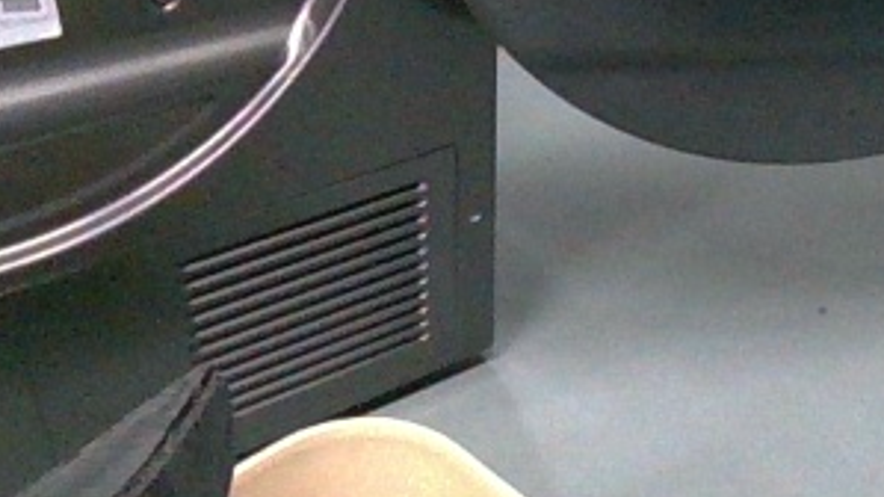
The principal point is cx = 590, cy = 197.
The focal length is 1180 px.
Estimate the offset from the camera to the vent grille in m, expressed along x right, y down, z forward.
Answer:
(-0.173, 0.065, 0.736)
